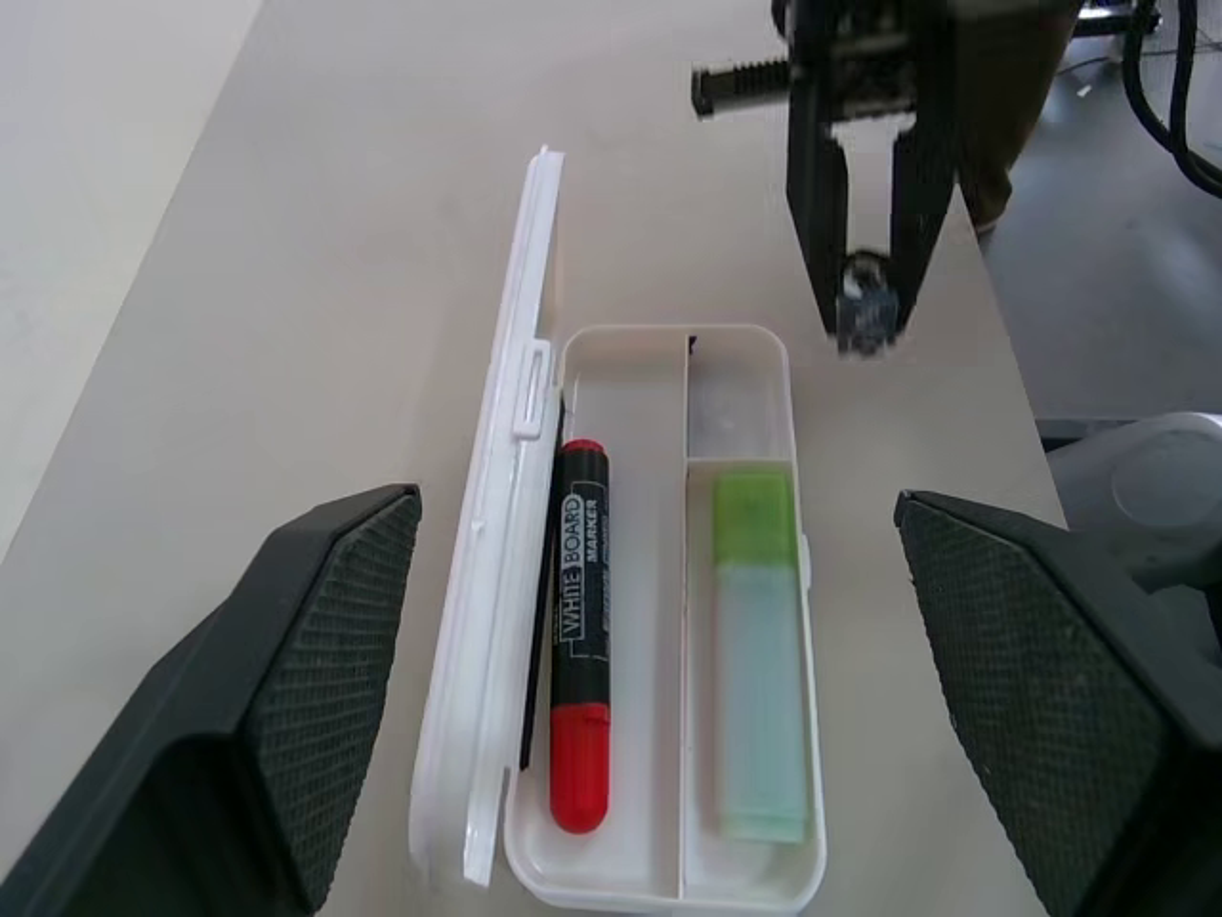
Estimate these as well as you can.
length estimate for the red marker: 122 millimetres
the green highlighter len: 116 millimetres
farther of the green highlighter and the raised lid: the green highlighter
the red marker width estimate: 17 millimetres
estimated width of the green highlighter: 26 millimetres
the red marker camera distance: 223 millimetres
